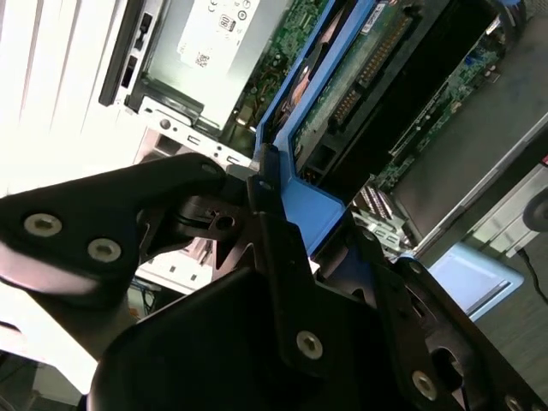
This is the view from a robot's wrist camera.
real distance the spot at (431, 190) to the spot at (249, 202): 34.6cm
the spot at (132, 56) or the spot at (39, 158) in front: The spot at (132, 56)
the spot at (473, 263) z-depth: 53.7cm
